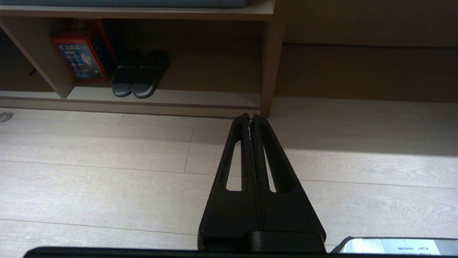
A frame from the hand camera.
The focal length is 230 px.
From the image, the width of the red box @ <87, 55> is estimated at sixteen centimetres.
